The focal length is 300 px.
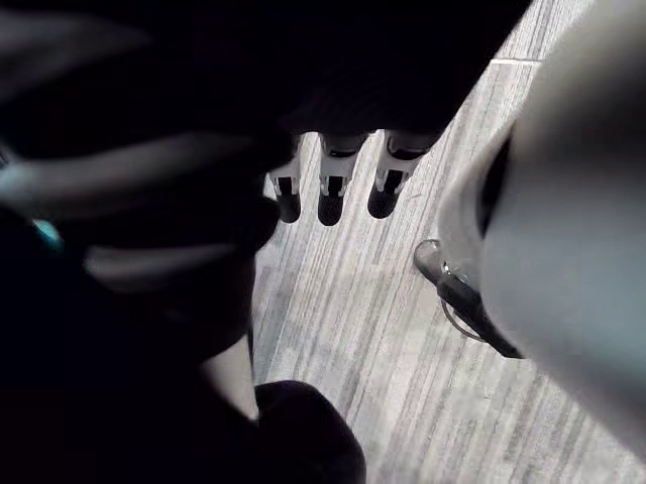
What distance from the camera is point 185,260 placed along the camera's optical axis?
55mm

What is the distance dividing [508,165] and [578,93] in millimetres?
25

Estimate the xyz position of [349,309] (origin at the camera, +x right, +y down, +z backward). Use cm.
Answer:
(7.2, 11.0, -61.8)

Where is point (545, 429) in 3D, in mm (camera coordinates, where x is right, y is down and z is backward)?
(375, 282, -488)

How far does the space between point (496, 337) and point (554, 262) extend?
0.306 m

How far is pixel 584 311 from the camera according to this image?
76 mm

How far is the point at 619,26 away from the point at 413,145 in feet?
0.177

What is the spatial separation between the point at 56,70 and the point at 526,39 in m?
0.746

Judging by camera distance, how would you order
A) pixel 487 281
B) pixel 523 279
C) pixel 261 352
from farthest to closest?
pixel 261 352, pixel 487 281, pixel 523 279

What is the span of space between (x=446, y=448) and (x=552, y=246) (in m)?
0.597

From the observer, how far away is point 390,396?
1.891 ft

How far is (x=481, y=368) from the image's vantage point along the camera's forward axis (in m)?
0.527

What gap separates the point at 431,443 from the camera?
54.5 centimetres

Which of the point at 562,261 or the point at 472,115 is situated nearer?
the point at 562,261

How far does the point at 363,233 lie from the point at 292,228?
16.3 cm

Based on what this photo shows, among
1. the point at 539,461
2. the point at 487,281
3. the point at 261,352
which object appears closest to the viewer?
the point at 487,281

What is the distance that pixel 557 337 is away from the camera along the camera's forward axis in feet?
0.284

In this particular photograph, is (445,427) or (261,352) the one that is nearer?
(445,427)

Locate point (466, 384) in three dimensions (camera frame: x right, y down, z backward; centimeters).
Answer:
(26.7, 22.7, -53.3)

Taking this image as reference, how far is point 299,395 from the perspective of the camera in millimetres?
101

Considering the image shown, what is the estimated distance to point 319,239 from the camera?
0.655 metres

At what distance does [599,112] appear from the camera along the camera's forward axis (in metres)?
0.065

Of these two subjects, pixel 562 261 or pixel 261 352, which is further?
pixel 261 352
